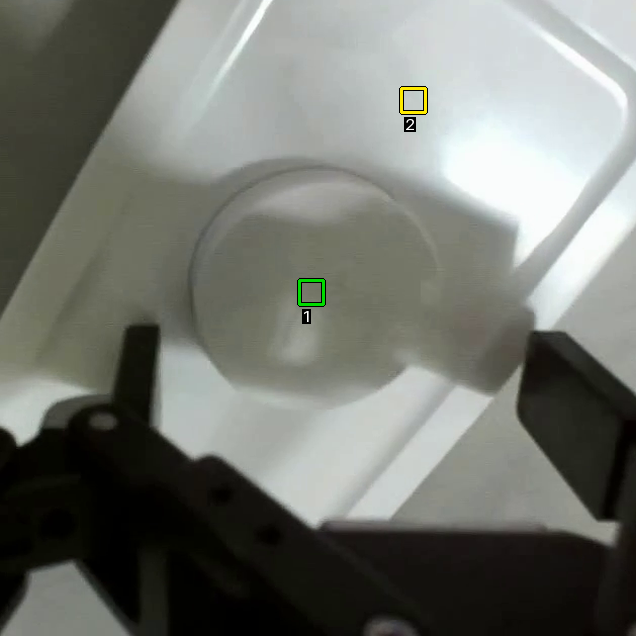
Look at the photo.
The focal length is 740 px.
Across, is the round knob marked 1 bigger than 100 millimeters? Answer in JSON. {"estimate": false}
